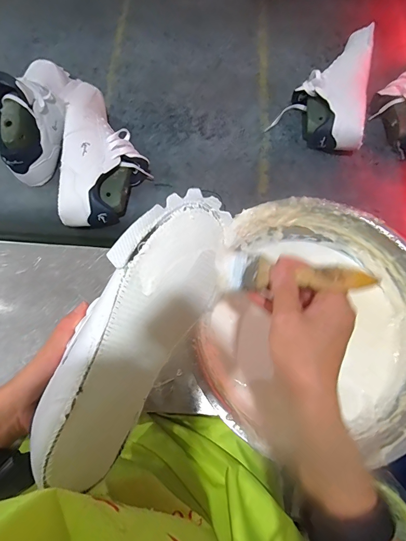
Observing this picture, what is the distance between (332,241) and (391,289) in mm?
108

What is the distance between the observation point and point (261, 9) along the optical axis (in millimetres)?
774

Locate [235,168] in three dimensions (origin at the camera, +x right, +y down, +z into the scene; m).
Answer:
(0.063, -0.196, 0.638)

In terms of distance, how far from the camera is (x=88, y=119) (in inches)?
22.31

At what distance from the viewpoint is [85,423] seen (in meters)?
0.276

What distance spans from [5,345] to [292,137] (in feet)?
2.060

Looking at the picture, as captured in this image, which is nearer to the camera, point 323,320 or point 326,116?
point 323,320

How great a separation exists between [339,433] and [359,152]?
583 millimetres

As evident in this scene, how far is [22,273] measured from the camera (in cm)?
52.2

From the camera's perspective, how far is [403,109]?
622mm

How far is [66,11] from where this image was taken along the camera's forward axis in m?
0.761

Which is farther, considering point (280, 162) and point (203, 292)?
point (280, 162)

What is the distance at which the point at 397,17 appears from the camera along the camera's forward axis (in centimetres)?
78.5

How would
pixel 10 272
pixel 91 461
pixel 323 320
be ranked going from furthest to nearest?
pixel 10 272 > pixel 91 461 > pixel 323 320

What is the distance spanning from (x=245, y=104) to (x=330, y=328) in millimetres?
591

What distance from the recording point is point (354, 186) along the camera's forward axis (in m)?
0.621

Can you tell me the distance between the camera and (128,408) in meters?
0.297

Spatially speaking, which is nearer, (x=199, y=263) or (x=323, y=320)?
(x=323, y=320)

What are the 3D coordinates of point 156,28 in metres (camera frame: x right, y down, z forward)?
(-0.106, -0.551, 0.754)

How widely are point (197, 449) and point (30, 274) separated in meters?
0.360

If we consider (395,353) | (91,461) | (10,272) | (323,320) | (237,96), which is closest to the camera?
(323,320)

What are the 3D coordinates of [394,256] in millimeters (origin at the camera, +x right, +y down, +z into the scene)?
(265, -19, 459)

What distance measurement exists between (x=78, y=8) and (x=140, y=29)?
160 millimetres
